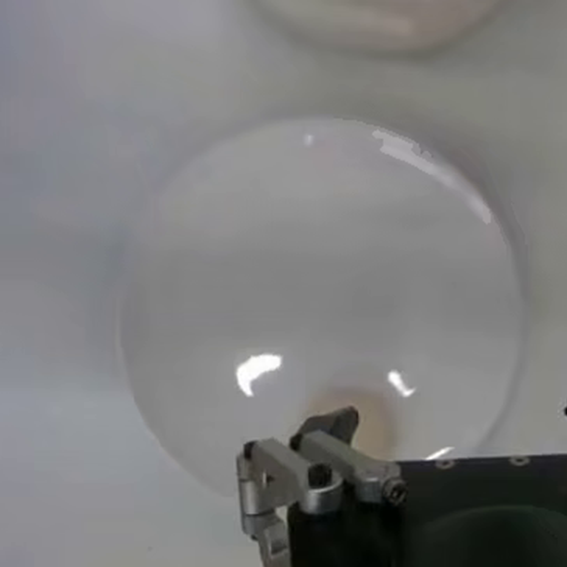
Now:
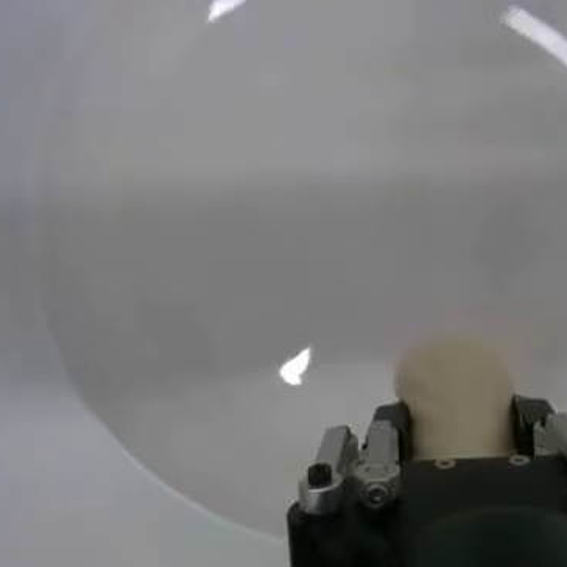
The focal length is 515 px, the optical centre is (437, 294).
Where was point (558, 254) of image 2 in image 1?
[436, 328]
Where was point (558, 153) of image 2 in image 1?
[445, 263]
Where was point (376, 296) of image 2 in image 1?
[311, 339]
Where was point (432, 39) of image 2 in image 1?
[373, 183]
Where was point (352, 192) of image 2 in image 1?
[307, 271]
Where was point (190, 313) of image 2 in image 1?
[191, 333]
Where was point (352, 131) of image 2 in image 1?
[313, 233]
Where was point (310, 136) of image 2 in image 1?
[285, 233]
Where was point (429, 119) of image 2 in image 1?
[363, 232]
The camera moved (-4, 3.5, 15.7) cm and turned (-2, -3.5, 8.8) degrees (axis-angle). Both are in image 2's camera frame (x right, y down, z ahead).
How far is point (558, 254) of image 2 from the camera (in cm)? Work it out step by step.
In image 1: (436, 328)
Lens distortion: small
Without the rotation = (436, 328) rotated by (2, 3.5, -8.8) degrees = (471, 307)
Parallax in x = 471 - 558 = -87 px
Pixels from centre = 471 - 437 = 34 px
Depth = (focal length × move right - pixels from centre × move ahead) / parallax = (515 × (-4) - 34 × 15.7) / (-87) = (-2060 - 533.8) / (-87) = -2593.8 / (-87) = 29.8 cm
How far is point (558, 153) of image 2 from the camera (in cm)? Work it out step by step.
In image 1: (445, 263)
Lens distortion: small
Without the rotation = (445, 263) rotated by (2, 3.5, -8.8) degrees = (470, 242)
Parallax in y = 242 - 153 = 89 px
Pixels from centre = 242 - 294 = -52 px
Depth = (focal length × move down - pixels from centre × move ahead) / parallax = (515 × 3.5 - (-52) × 15.7) / 89 = (1802.5 - (-816.4)) / 89 = 2618.9 / 89 = 29.4 cm
